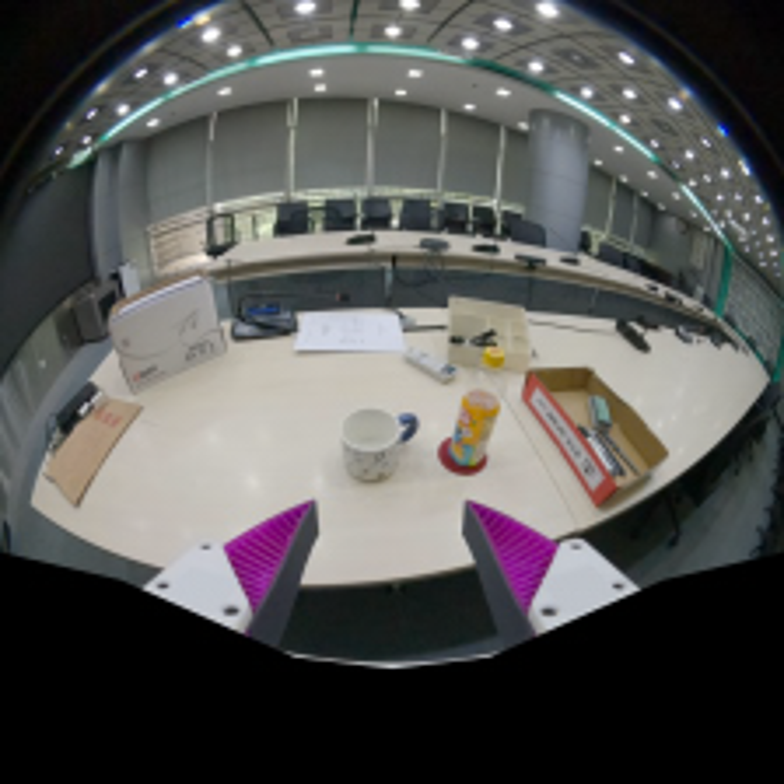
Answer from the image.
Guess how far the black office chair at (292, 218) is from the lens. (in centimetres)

Around 383.8 cm

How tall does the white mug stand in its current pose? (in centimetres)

Around 8.0 cm

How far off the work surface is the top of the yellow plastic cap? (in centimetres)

Around 21.5 cm

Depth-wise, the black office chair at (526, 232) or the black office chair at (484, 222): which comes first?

The black office chair at (526, 232)

